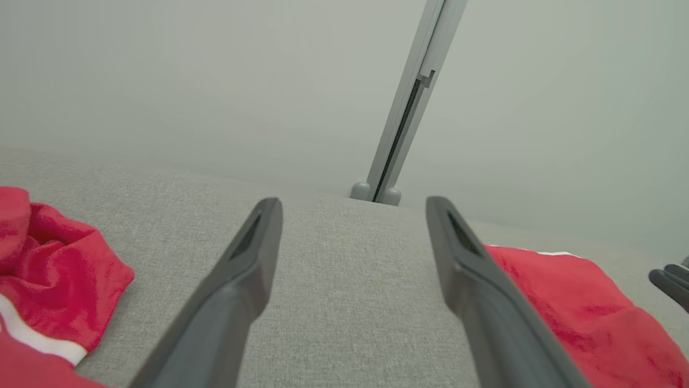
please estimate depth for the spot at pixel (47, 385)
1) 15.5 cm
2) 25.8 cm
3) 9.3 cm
1

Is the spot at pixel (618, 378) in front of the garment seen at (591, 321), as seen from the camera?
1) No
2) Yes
2

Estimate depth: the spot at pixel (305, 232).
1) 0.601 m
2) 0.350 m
2

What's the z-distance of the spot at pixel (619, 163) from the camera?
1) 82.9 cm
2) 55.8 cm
1

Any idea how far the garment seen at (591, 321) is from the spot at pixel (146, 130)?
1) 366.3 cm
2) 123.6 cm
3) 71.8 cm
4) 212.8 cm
3

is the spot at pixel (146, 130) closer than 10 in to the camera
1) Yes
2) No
2

